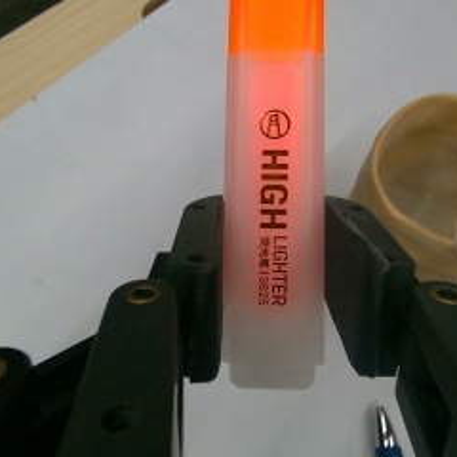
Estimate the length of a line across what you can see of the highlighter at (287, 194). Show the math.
Real size ~ 2.2 cm
Endpoints: (225, 194), (322, 194)
Size in pixels = 322 - 225 = 97 px
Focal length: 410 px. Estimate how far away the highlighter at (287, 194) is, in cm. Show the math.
Distance from the camera = focal length * real size / size in pixels = 410 * 2.2 / 97 = 9.3 cm
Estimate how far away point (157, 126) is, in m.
0.266
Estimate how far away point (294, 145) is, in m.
0.091
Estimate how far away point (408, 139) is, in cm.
19.2
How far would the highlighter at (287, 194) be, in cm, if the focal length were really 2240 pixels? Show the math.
Distance from the camera = focal length * real size / size in pixels = 2240 * 2.2 / 97 = 50.8 cm
